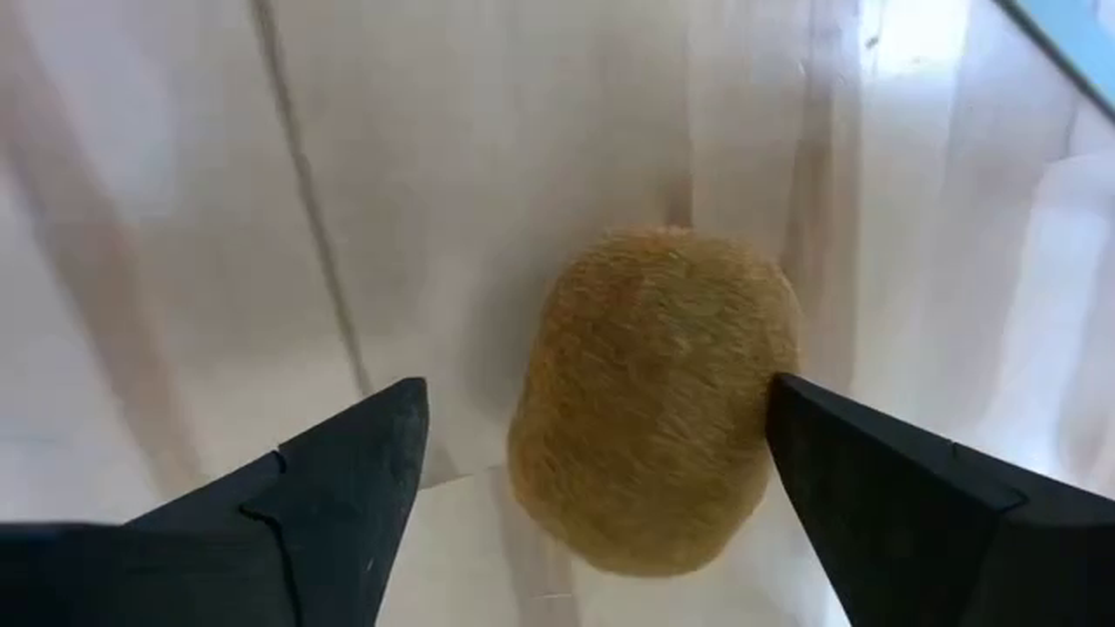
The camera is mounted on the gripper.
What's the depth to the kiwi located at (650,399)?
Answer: 4.0 inches
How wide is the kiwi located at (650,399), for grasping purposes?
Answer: 1.8 inches
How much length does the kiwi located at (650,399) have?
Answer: 2.6 inches
